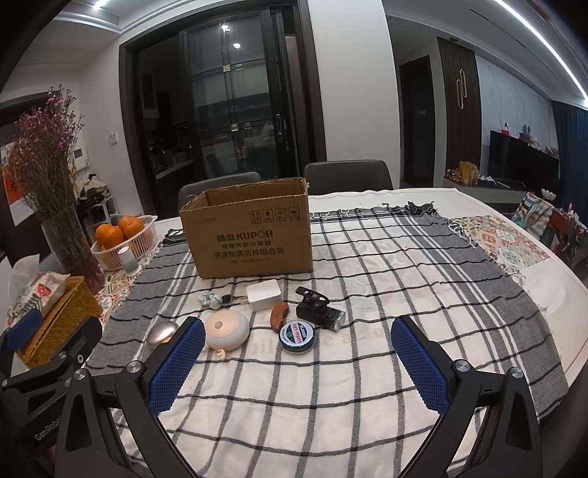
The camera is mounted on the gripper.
Of the spot at (259, 179) and the spot at (221, 139), the shallower in depth is the spot at (259, 179).
The distance from the camera to the spot at (427, 89) is 204.9 centimeters.
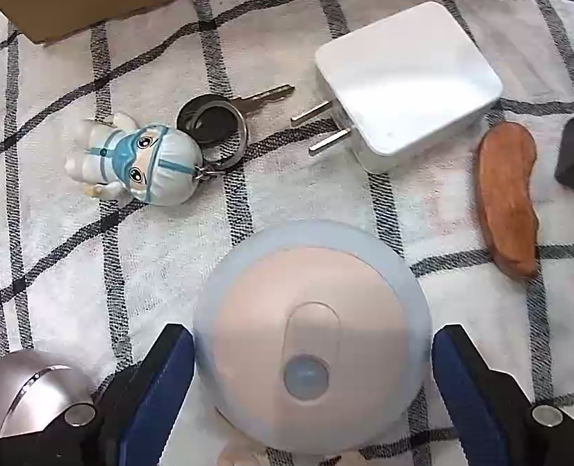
Of the spot at (461, 90) and the spot at (461, 10), the shallower in depth is the spot at (461, 90).
The distance from the camera to the spot at (78, 123) is 14.3 centimeters.
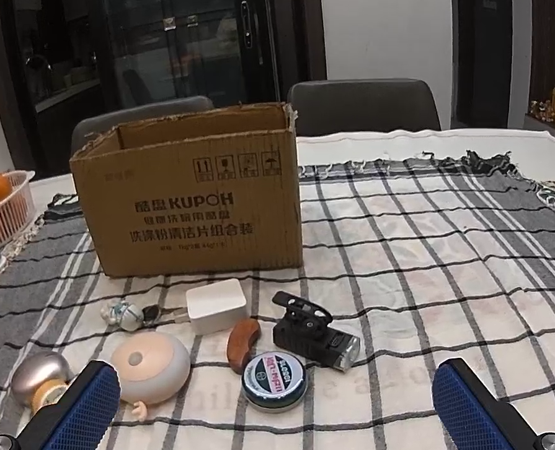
Of the spot at (467, 436) and the spot at (224, 305), the shallower in depth is the spot at (467, 436).
The distance from the camera to the spot at (285, 231) is 38.7 centimeters.
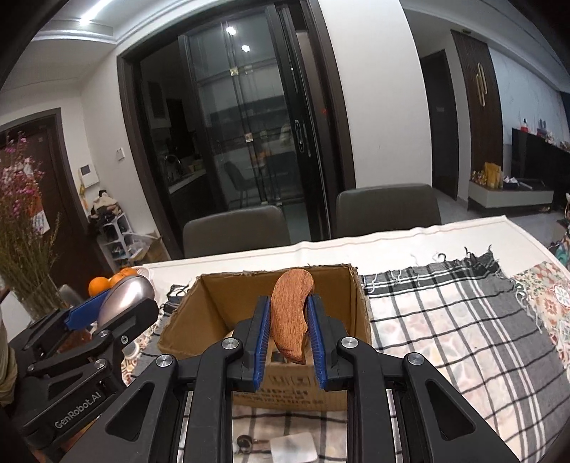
Of the spot at (408, 201) and the spot at (159, 136), the shallower in depth is the spot at (408, 201).
The distance from the camera to the spot at (170, 145) is 196.7 centimeters.
